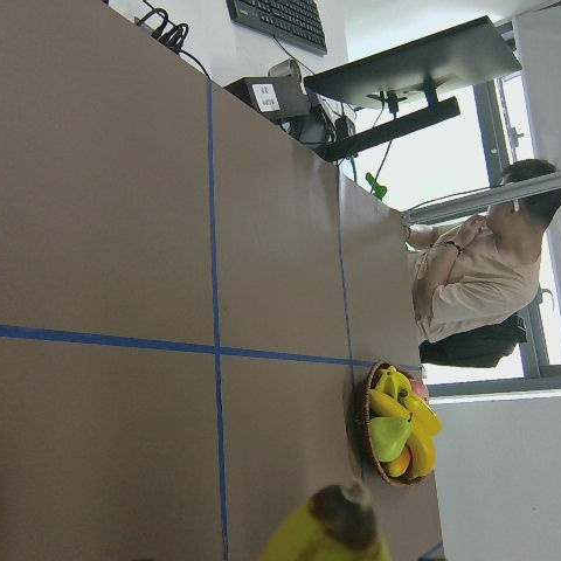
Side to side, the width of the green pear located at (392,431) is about 6 cm.
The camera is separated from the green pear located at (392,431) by 94 cm.
